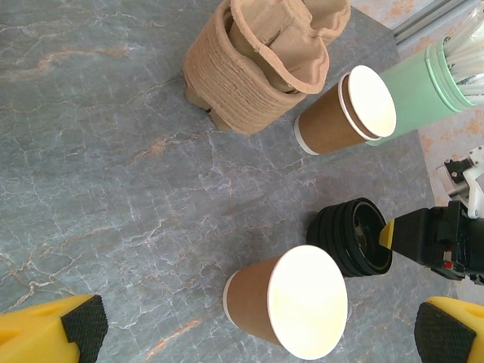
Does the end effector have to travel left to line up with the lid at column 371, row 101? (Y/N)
N
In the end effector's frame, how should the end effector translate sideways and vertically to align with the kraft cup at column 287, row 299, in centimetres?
right 2.0 centimetres / down 10.8 centimetres
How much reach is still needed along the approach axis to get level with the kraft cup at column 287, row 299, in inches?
4.6 inches
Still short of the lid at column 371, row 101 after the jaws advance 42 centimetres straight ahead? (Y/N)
N
